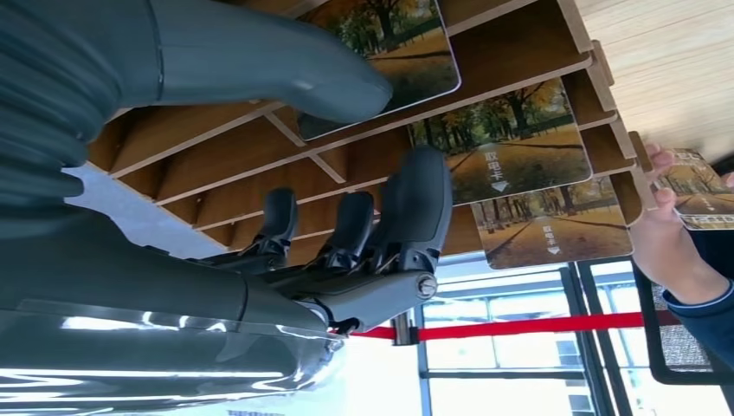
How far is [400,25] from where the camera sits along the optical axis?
0.116 meters

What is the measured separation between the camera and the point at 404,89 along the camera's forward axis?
116 millimetres

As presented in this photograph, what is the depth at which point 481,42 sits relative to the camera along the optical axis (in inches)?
5.40
